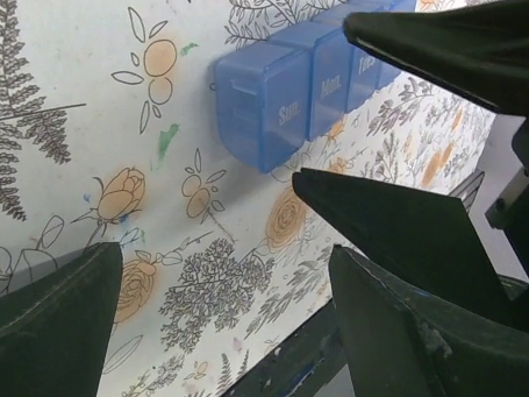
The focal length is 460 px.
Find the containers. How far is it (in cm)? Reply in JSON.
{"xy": [297, 103], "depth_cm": 15.9}
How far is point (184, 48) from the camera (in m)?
0.141
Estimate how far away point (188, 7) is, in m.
0.136
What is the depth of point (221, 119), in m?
0.163
